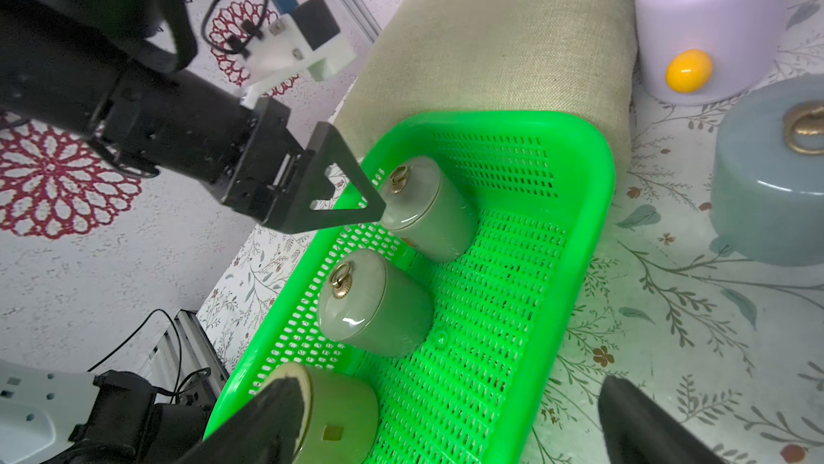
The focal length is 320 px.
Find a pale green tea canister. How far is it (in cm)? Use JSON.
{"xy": [375, 310], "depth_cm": 27.5}
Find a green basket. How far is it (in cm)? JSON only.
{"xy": [529, 163], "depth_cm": 30.2}
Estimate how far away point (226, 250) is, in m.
0.697
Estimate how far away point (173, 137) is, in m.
0.177
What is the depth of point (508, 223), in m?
0.349
